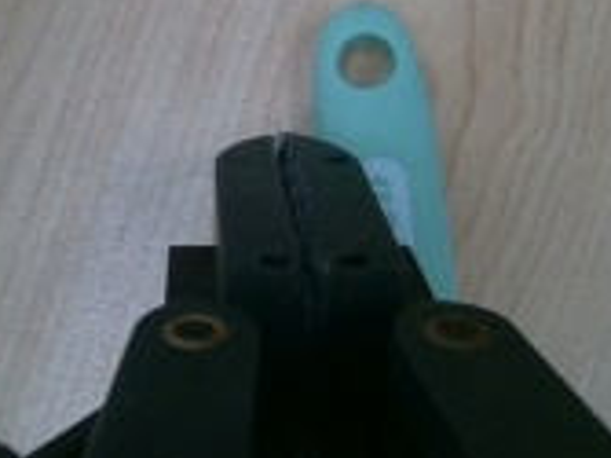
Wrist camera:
> distance camera the mint-green handle at <389, 148>
95 mm
> Report the depth value at the surface at <609, 207>.
115 mm
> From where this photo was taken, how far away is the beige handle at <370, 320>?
not visible
